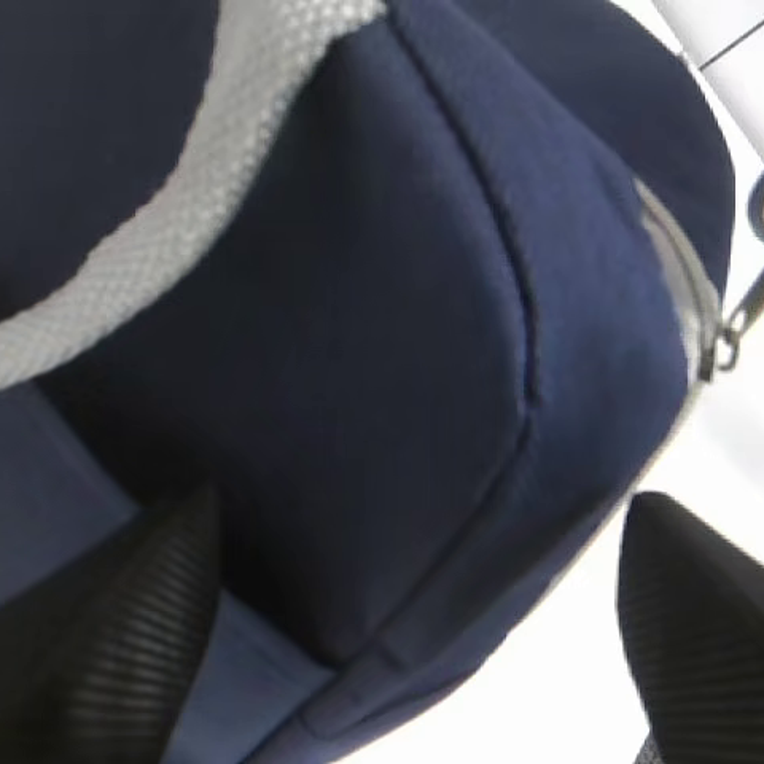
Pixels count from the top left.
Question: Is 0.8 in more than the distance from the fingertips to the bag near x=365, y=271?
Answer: no

